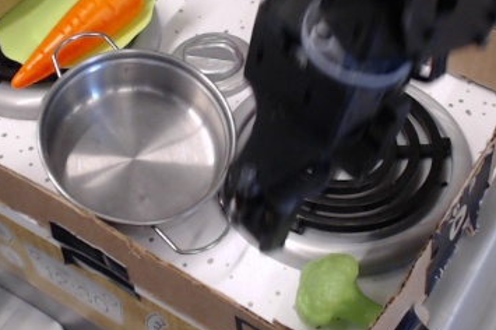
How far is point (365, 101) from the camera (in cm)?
29.8
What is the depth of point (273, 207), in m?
0.31
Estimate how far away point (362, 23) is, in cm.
26.1
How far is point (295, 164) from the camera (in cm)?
30.5
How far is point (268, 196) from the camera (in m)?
0.31
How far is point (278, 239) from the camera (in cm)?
33.5
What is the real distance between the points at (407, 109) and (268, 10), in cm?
8.7
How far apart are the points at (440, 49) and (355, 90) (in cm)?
3.0
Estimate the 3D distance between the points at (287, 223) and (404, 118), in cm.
6.8
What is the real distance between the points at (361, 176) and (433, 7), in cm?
14.9
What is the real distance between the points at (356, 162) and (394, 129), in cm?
3.2
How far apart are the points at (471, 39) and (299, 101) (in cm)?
6.7
